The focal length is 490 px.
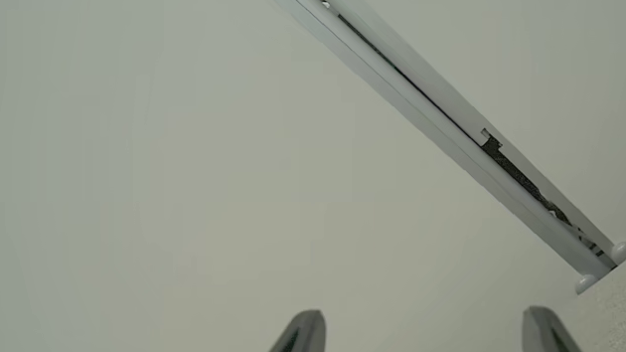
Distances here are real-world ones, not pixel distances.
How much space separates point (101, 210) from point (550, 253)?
72.9 centimetres

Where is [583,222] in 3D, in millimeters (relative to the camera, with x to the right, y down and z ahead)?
(386, 58, 651)

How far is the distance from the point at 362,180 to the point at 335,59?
0.17 metres

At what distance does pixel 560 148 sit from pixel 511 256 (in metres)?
0.17

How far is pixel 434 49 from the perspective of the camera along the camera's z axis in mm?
663

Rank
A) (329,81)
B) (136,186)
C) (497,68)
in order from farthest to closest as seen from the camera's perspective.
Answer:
(136,186) → (329,81) → (497,68)

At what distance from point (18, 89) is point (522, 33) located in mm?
746

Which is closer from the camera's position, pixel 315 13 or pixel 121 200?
pixel 315 13

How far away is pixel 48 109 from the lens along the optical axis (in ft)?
2.86

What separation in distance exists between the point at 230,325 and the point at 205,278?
0.10 meters

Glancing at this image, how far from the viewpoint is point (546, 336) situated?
3.29 inches

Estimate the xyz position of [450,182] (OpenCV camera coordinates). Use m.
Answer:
(0.195, 0.006, 0.696)

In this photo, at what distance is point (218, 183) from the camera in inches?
32.16

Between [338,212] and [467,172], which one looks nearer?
[467,172]

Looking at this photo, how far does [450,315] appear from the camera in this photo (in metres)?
0.75

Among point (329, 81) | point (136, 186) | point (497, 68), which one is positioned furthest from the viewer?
point (136, 186)

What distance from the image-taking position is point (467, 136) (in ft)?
2.24

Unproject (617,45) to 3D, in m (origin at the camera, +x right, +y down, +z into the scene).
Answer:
(0.371, -0.166, 0.583)

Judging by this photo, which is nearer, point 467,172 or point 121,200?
point 467,172

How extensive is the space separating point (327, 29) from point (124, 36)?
0.29 metres

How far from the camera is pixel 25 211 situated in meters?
0.95

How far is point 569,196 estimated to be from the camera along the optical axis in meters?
0.65

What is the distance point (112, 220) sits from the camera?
900 mm
